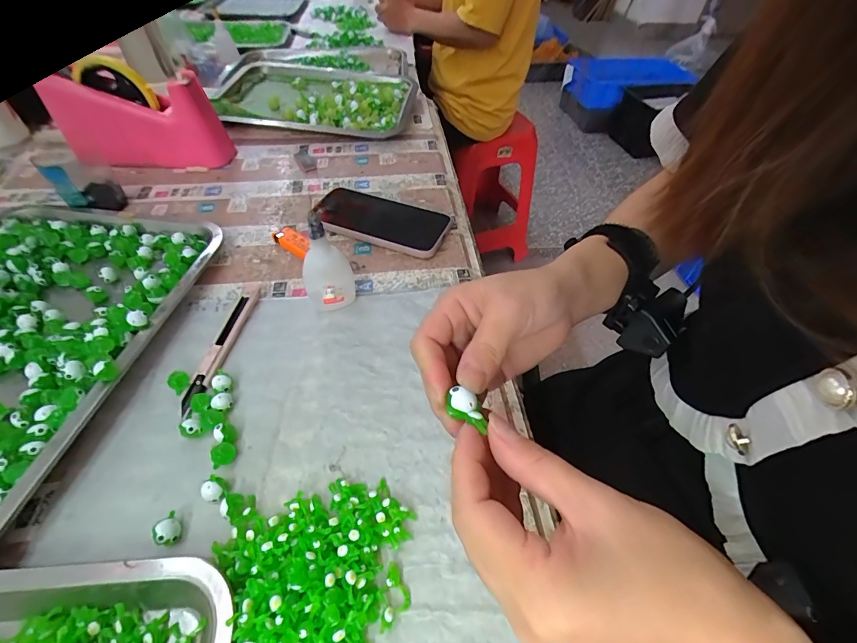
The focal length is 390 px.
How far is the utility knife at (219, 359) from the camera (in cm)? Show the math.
Edges: (258, 284), (182, 418)
Actual span across the view ≈ 13.7 cm
Span in pixels = √((258 − 182)² + (418 − 284)²) = 154 px
Depth = focal length × actual span / span in pixels = 390 × 13.7 / 154 = 34.7 cm
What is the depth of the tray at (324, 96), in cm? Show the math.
Edges: (213, 93), (409, 115)
Actual span across the view ≈ 32.2 cm
Span in pixels = √((409 − 213)² + (115 − 93)²) = 197 px
Depth = focal length × actual span / span in pixels = 390 × 32.2 / 197 = 63.7 cm
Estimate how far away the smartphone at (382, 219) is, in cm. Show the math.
Edges: (314, 205), (442, 240)
Actual span across the view ≈ 15.7 cm
Span in pixels = √((442 − 314)² + (240 − 205)²) = 133 px
Depth = focal length × actual span / span in pixels = 390 × 15.7 / 133 = 46.0 cm
